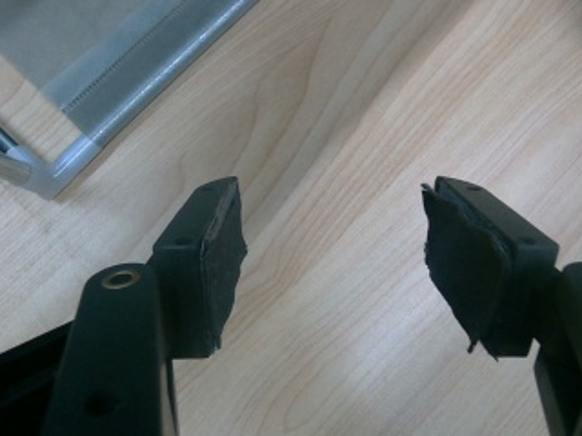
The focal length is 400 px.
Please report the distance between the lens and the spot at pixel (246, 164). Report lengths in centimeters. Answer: 20.1 centimeters
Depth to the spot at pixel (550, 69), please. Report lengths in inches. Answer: 8.3 inches
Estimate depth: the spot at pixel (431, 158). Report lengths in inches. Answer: 8.0 inches
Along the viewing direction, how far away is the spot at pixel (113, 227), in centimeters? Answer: 19.6 centimeters
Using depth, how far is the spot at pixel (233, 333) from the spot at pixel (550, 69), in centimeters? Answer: 22.1 centimeters
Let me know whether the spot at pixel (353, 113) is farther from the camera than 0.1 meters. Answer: yes
